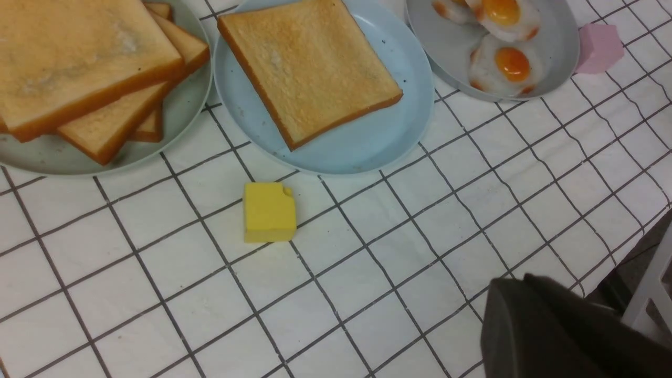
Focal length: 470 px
If the yellow block at <269, 211> slides right in the image, does the sideways gap between it and the pink block at <598, 47> get smaller?
(1) yes
(2) no

(1) yes

If the screen darkens row by row starting at the bottom, which of the pink block at <598, 47> or the yellow block at <269, 211> goes dark first?
(1) the pink block
(2) the yellow block

(2) the yellow block

If the pink block at <598, 47> were pushed to the right in the image, would it end up nearer the photo's centre?
(1) yes
(2) no

(2) no

